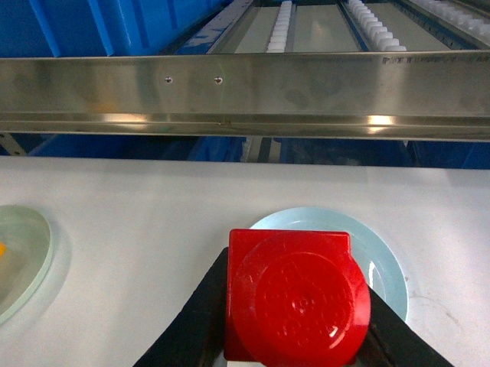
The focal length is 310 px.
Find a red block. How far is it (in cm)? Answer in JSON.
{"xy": [298, 302], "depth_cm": 6.3}
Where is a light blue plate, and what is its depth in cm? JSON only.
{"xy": [380, 267], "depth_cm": 32.9}
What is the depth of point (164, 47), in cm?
37.8
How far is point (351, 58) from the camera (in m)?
0.294
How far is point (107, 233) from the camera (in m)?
0.390
